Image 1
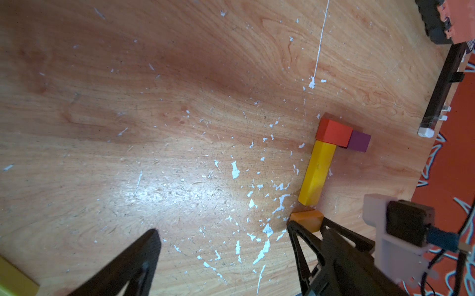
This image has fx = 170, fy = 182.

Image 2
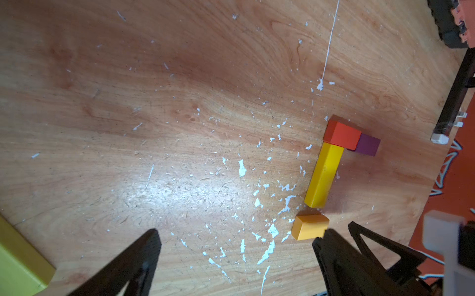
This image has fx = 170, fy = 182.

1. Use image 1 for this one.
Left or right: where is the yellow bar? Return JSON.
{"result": "right"}
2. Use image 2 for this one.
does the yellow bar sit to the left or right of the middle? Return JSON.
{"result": "right"}
